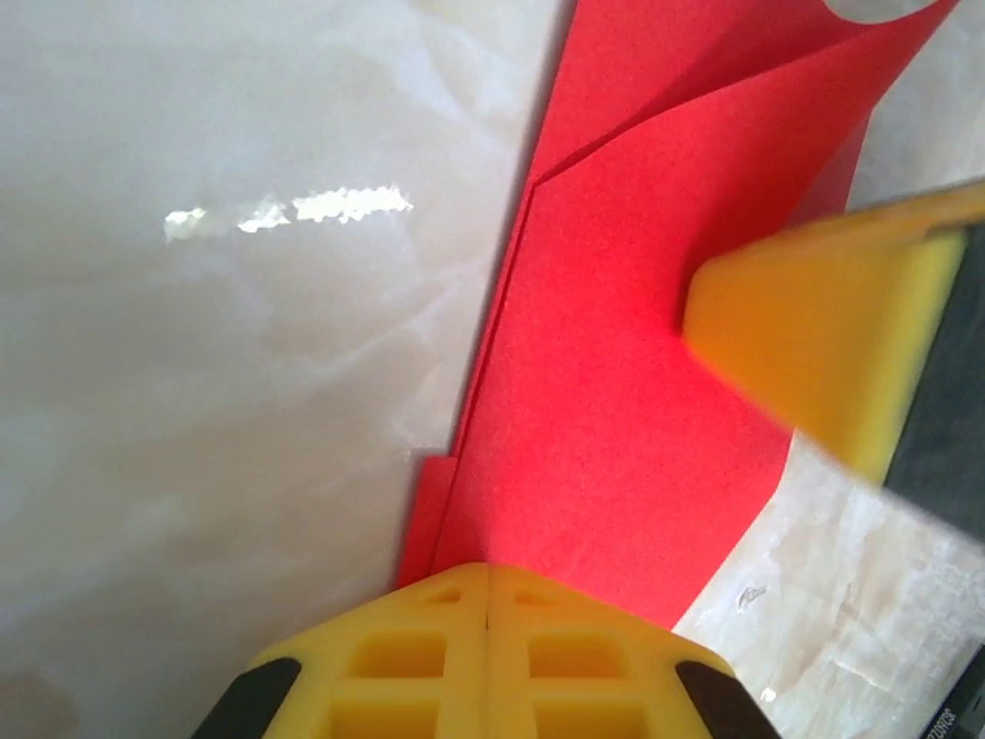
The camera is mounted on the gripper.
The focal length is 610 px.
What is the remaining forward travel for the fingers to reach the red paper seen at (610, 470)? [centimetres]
1.8 cm
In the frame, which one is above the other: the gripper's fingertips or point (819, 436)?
point (819, 436)
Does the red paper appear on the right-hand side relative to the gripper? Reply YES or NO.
YES
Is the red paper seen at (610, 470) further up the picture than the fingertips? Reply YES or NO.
YES
